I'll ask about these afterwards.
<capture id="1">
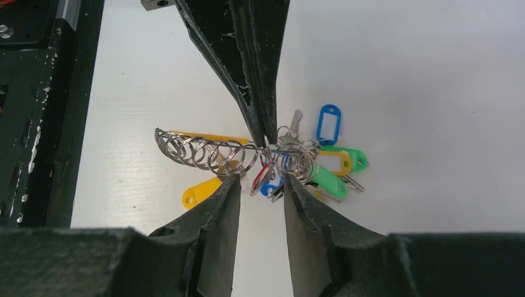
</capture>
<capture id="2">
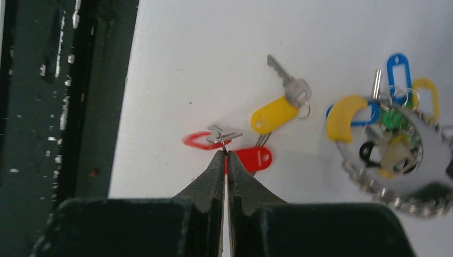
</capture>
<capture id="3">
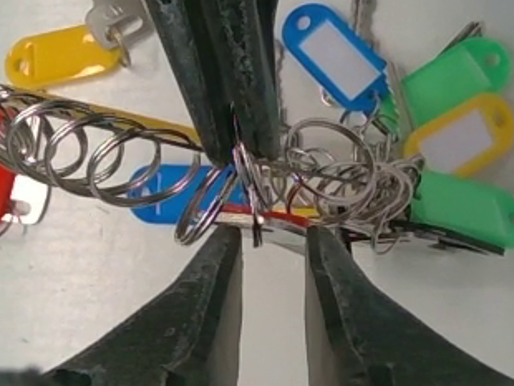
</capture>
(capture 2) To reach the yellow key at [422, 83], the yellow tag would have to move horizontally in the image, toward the right.
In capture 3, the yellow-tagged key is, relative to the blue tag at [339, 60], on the right.
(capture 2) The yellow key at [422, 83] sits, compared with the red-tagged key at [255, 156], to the right in the photo.
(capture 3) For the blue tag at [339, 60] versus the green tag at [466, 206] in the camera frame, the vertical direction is up.
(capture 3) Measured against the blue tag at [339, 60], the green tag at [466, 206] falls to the right in the image.
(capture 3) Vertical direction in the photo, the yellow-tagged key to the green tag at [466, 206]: down.
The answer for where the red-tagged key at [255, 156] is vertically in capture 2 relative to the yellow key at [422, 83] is down.
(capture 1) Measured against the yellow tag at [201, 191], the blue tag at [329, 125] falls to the right in the image.
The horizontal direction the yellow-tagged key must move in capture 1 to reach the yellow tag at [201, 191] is left.
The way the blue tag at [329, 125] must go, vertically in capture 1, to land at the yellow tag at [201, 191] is down.
